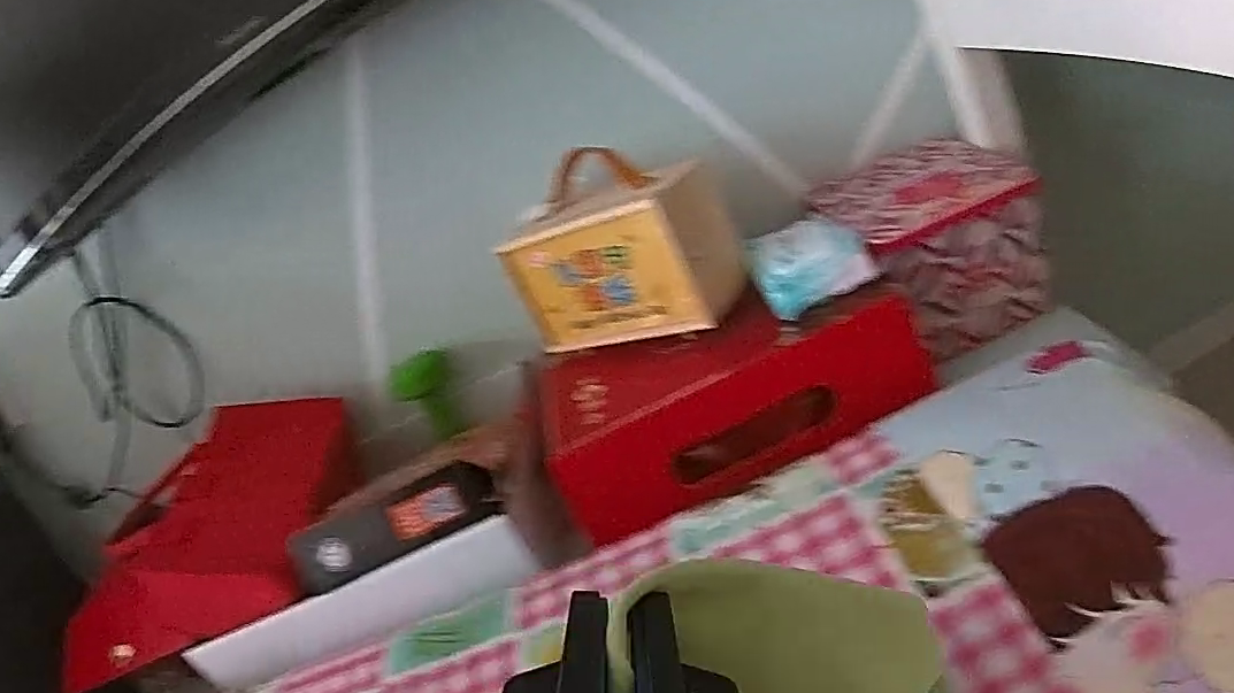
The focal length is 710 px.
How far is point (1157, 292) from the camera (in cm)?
80.9
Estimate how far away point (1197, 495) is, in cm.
28.5
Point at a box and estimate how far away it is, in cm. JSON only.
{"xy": [631, 260], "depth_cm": 62.4}
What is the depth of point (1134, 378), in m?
0.384
